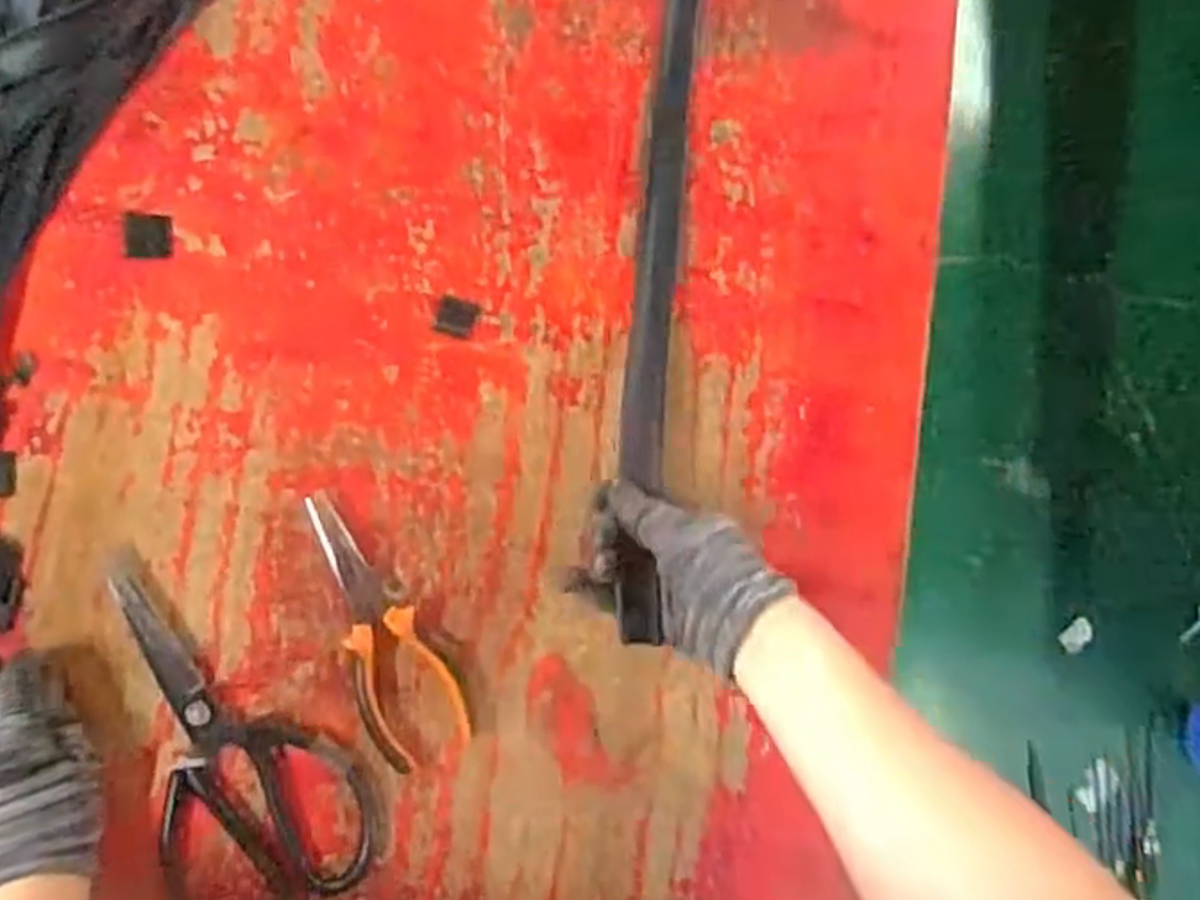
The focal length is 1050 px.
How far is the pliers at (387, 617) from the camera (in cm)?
60.3
